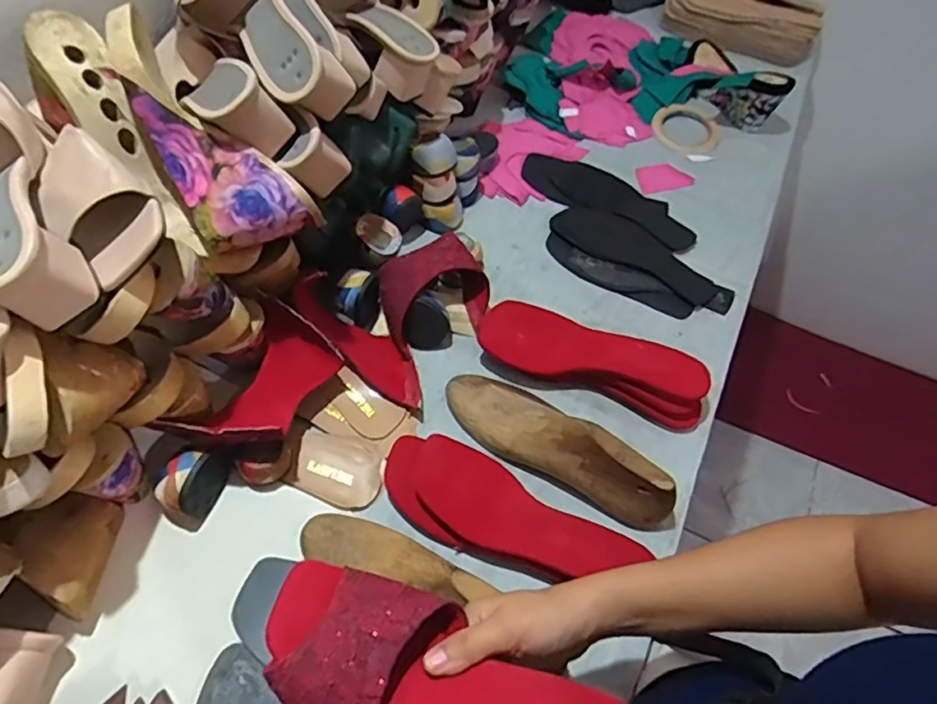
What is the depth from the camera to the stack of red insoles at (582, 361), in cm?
65.6
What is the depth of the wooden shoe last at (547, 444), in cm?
57.9
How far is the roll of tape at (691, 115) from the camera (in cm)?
93.3
